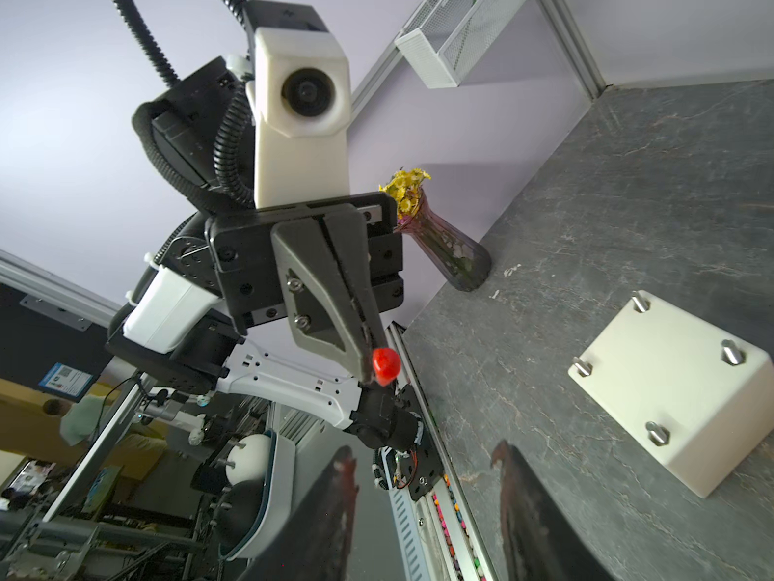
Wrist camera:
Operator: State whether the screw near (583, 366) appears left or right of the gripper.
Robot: right
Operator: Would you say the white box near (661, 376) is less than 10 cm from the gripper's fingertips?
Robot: no
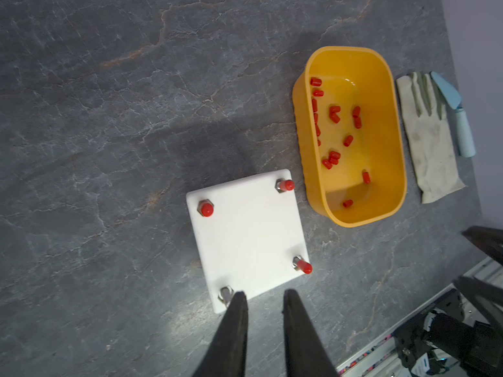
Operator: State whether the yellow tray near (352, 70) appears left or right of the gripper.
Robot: right
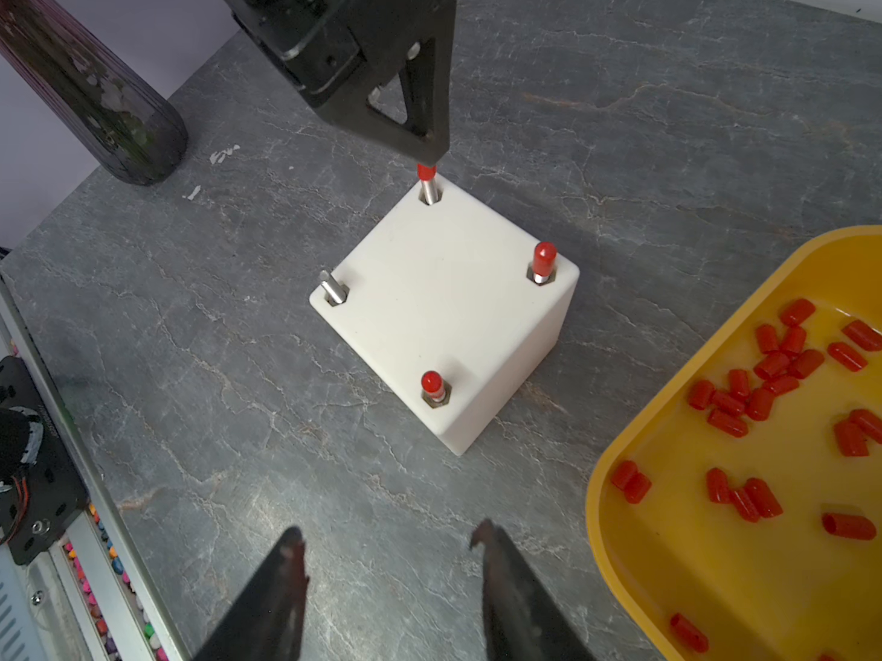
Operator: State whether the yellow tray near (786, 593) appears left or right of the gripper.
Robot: right
